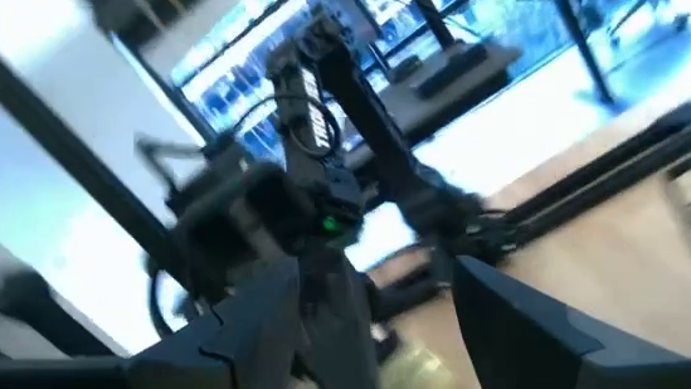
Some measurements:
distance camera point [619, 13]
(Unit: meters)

2.91 meters

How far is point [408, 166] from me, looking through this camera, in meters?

0.54 meters

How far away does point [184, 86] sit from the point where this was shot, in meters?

3.34 meters

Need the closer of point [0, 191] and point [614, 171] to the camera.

point [614, 171]

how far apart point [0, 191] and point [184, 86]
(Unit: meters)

1.49 meters

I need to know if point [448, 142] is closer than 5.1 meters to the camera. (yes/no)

yes

